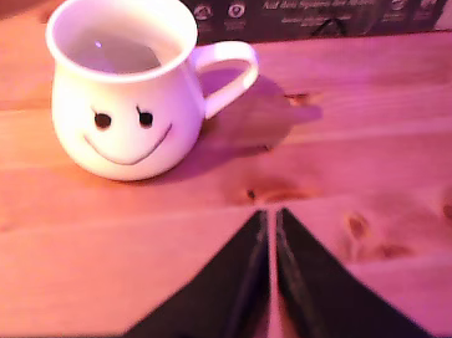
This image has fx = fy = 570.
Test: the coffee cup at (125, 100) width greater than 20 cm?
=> No.
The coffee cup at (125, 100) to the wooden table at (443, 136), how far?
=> 231 mm.
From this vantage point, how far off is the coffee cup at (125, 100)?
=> 295 mm.
